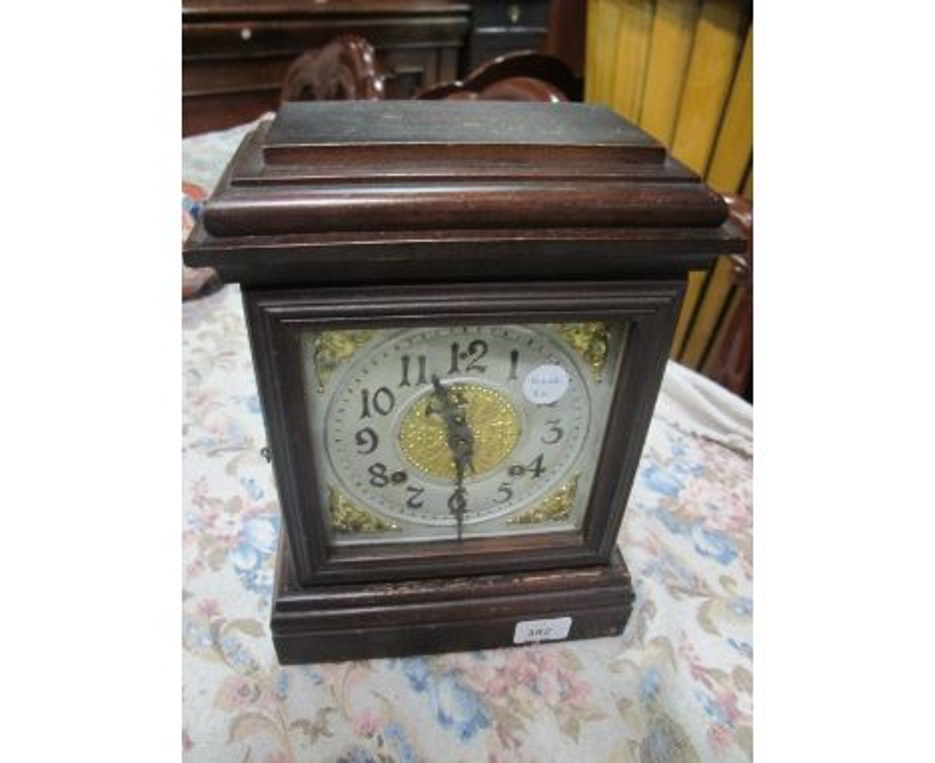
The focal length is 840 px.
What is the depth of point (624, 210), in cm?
37.7
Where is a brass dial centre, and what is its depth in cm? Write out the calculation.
Location: (478, 420)
Opposite edges: (400, 444), (518, 418)
Apparent size = √((518 − 400)² + (444 − 418)²) = 121 px
Actual size ≈ 6.6 cm
Depth = focal length × actual size ÷ apparent size = 840 × 6.6 ÷ 121 = 45.8 cm
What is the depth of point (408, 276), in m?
0.384
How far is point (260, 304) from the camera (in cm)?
38.2
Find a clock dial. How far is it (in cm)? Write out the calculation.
Location: (456, 428)
Opposite edges: (316, 444), (604, 412)
Apparent size = √((604 − 316)² + (444 − 412)²) = 290 px
Actual size ≈ 15.7 cm
Depth = focal length × actual size ÷ apparent size = 840 × 15.7 ÷ 290 = 45.5 cm
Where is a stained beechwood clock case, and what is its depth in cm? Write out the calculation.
Location: (456, 358)
Opposite edges: (432, 650), (472, 102)
Apparent size = √((472 − 432)² + (650 − 102)²) = 549 px
Actual size ≈ 27.8 cm
Depth = focal length × actual size ÷ apparent size = 840 × 27.8 ÷ 549 = 42.5 cm
